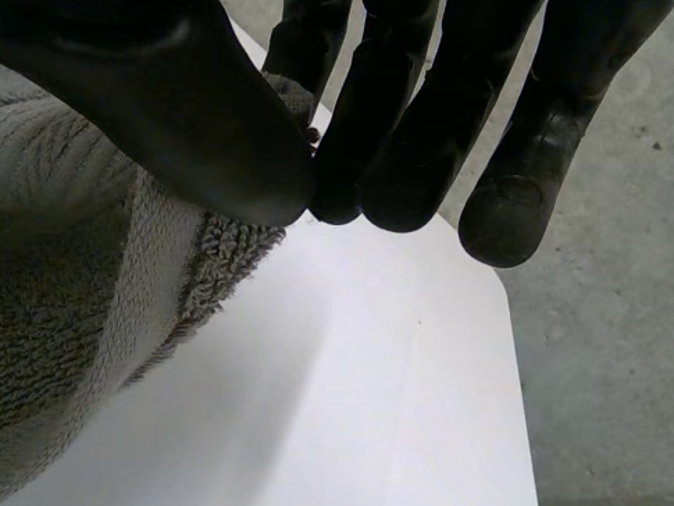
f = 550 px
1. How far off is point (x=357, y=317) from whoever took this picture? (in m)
0.370 m
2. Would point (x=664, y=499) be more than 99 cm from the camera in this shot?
no
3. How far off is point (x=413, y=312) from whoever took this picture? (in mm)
434 mm
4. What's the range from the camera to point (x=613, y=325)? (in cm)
67.5 cm
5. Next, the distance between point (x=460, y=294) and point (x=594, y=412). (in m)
0.356 m
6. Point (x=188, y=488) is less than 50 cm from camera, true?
yes
